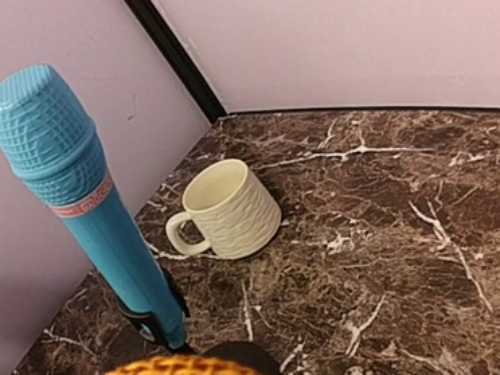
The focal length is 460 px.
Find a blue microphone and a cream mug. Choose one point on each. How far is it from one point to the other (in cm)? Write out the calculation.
Blue microphone: at (43, 129), depth ≈ 18.2 cm
Cream mug: at (229, 204), depth ≈ 51.4 cm
Gap across the image ≈ 8.9 cm
Depth gap = 51.4 - 18.2 = 33.2 cm
Straight-line distance = sqrt(gap across the image^2 + depth gap^2) = sqrt(8.9^2 + 33.2^2) = 34.4 cm
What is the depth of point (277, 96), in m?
0.787
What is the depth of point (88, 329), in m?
0.637
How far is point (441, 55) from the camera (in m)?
0.516
